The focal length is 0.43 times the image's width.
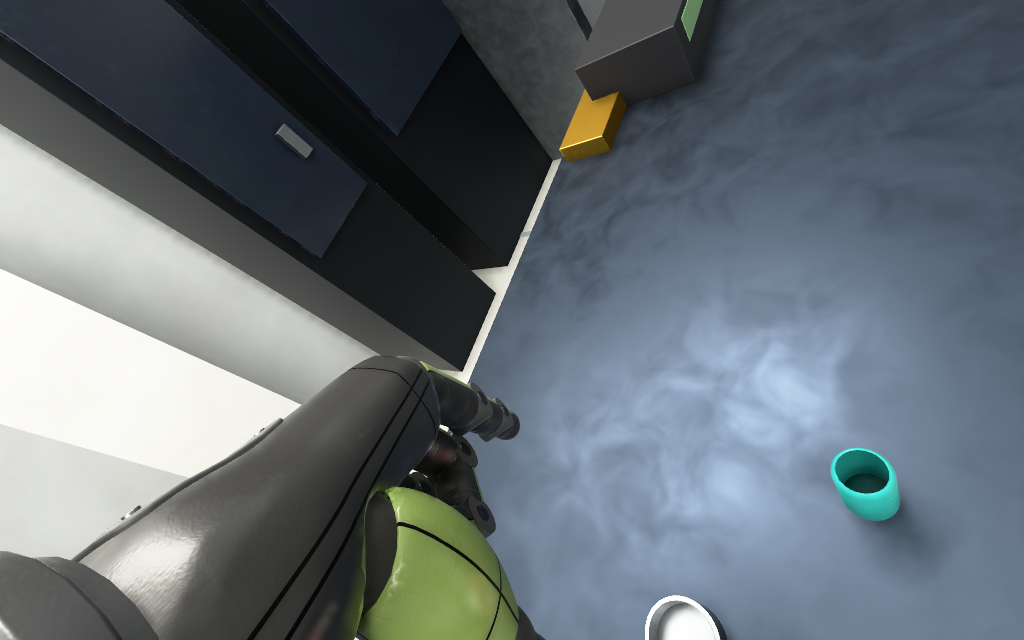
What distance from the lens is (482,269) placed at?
7.406 feet

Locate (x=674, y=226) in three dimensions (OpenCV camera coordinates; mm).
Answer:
(193, -111, 542)

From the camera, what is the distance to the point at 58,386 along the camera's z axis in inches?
47.27

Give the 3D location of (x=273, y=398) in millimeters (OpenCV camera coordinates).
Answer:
(-833, 274, 1594)

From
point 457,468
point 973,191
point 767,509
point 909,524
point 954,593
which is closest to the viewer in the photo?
point 457,468

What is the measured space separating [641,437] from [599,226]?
12.08 inches

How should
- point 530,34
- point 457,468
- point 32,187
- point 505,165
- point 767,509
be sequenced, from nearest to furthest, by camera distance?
point 457,468 < point 767,509 < point 32,187 < point 530,34 < point 505,165

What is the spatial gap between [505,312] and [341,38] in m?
1.37

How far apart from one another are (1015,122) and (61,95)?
5.337ft

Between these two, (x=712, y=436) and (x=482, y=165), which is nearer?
(x=712, y=436)

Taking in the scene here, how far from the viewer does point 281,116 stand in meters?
1.36

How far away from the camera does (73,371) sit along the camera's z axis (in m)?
1.22

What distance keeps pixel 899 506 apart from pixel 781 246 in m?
0.24

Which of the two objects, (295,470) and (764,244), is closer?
(295,470)

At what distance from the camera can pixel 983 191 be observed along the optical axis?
0.37 metres

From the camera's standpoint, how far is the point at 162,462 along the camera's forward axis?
1.36 metres

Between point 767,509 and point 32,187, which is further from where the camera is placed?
point 32,187

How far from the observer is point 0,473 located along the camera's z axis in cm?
131.9

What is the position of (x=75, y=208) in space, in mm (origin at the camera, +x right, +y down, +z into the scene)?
(-1372, -350, 1435)

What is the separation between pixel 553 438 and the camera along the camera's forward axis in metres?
0.49

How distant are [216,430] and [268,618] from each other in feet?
5.59

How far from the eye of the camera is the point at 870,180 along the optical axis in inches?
16.82

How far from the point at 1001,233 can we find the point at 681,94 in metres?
0.44
